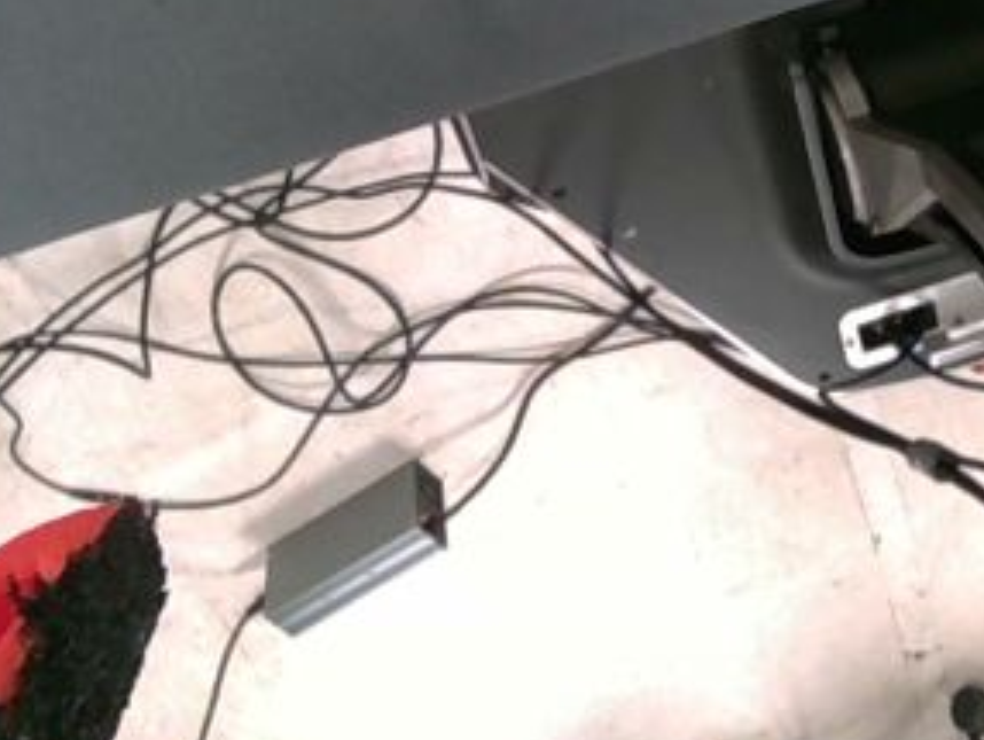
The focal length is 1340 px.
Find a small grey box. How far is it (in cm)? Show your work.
Position in the image: (373, 535)
Opposite edges: (265, 599), (443, 494)
Apparent size = sqrt((443 - 265)^2 + (599 - 494)^2) = 207 px
Actual size: about 23.2 cm
Distance from the camera = focal length * actual size / apparent size = 1340 * 23.2 / 207 = 150.2 cm
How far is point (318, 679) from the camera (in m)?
1.62
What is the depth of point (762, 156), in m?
0.91
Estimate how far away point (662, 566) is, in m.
1.60
